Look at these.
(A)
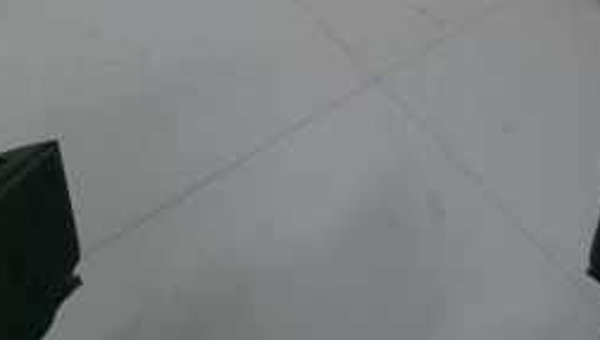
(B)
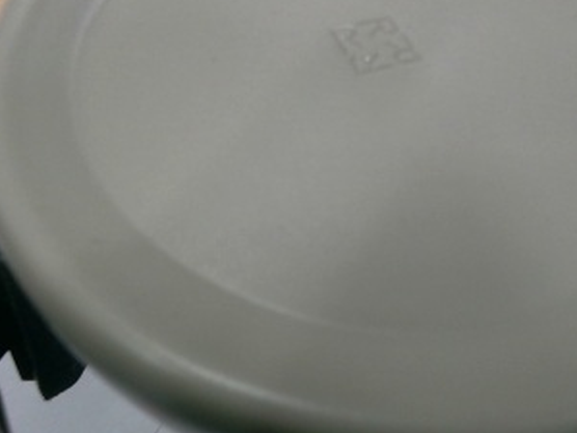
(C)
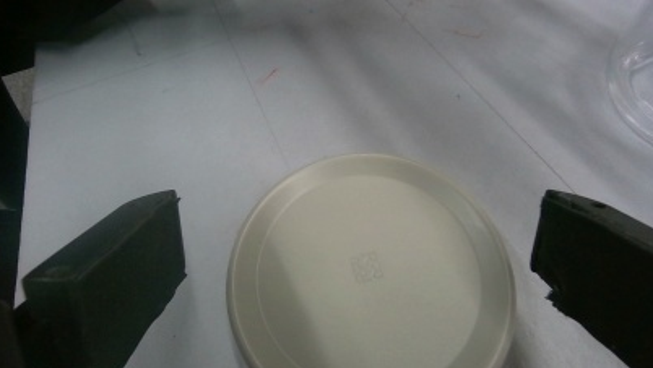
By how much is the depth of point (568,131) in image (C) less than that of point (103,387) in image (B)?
0.054 m.
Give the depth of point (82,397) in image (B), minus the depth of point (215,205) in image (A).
0.050 m.
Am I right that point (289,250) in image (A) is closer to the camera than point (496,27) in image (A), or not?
Yes.
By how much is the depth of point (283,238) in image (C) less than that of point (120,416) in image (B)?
0.084 m.
